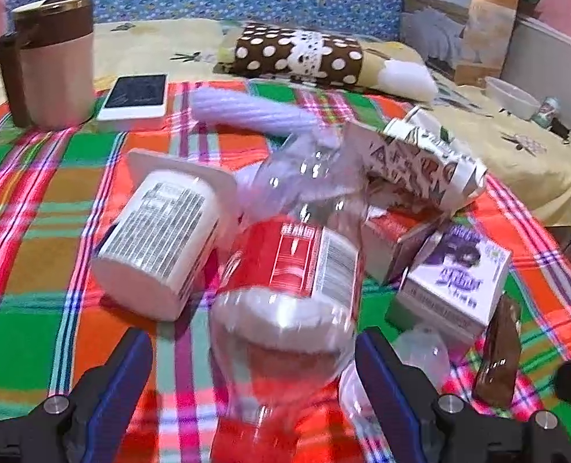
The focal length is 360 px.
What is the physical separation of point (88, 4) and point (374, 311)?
35.9 centimetres

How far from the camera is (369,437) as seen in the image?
0.13 m

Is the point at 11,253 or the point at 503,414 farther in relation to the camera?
the point at 11,253

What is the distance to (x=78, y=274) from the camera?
17.3cm

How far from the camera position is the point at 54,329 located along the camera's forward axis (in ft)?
0.48

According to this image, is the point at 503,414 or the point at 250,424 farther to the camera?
the point at 503,414

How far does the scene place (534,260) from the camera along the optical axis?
0.831 ft

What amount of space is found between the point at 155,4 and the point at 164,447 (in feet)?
4.59

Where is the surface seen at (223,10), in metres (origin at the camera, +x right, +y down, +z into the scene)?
(-0.220, -0.846, 1.163)

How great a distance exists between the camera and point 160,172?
0.550 ft

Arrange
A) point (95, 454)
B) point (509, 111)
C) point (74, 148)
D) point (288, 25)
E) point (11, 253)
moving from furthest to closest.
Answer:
point (288, 25)
point (509, 111)
point (74, 148)
point (11, 253)
point (95, 454)

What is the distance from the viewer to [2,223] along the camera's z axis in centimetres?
18.6

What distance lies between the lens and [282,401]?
0.12m

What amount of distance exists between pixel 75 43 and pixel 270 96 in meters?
0.22

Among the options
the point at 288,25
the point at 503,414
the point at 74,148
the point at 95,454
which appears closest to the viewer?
the point at 95,454

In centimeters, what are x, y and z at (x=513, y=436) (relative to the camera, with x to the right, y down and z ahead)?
(5.8, 5.0, 6.5)

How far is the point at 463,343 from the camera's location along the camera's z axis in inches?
6.25

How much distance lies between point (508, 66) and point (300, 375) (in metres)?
1.60

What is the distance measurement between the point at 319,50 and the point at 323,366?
735 mm

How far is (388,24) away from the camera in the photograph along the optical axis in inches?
52.92

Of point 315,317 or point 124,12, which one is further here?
point 124,12

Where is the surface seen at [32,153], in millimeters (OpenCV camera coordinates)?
(-220, -71, 252)

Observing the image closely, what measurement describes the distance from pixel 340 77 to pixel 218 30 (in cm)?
58.8
